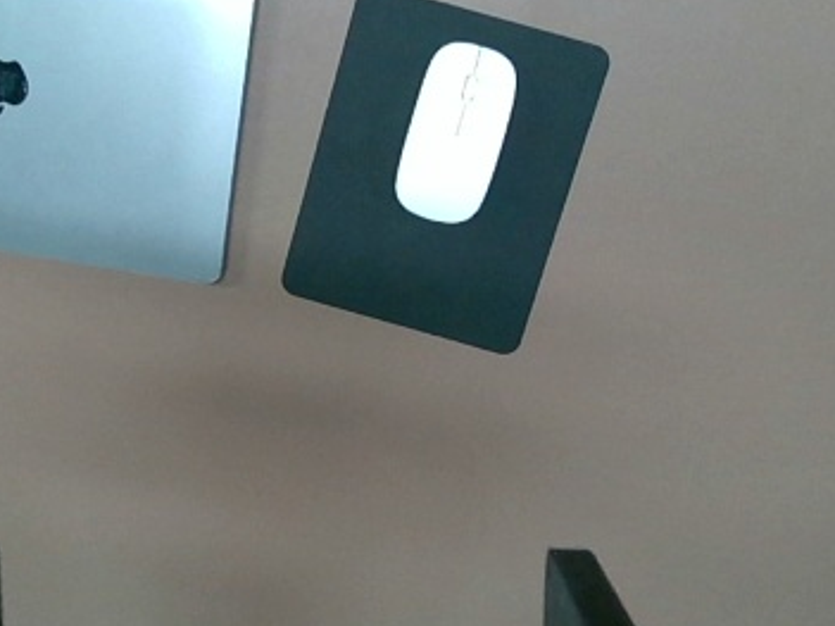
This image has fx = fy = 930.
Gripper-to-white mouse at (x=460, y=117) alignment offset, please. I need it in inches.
right by 3.5, up by 3.6
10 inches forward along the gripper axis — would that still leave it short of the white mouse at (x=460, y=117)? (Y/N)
Y.
